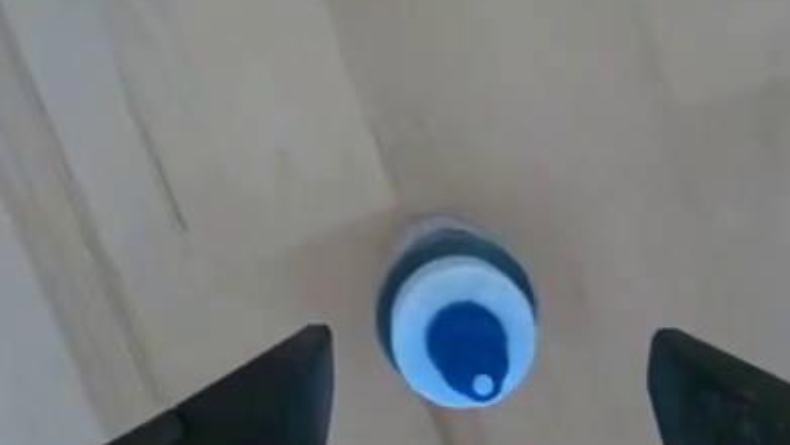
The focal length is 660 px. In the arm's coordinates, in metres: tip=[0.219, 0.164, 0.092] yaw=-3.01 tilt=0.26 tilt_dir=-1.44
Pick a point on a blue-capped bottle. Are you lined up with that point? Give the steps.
Blue-capped bottle: pixel (459, 338)
Spot straight below the gripper: (492, 341)
Error right in the image ≈ -0.006 m
Error up in the image ≈ 0.001 m
Image right, in the arm's axes = (cos(yaw), sin(yaw)) = (cos(-3.01), sin(-3.01)) = (-0.991, -0.131)
Image up, in the arm's axes = (-sin(yaw), cos(yaw)) = (0.131, -0.991)
Move = error right × image right + error up × image up = -0.006 × (-0.991, -0.131) + 0.001 × (0.131, -0.991) = (0.006, 0.000) m
Goal = tip + move = (0.219, 0.164) + (0.006, 0.000) = (0.225, 0.164) m
Distance to move = √(0.006² + 0.000²) = 0.006 m
Lined up (within 0.02 m)? 0.006 < 0.02, so yes
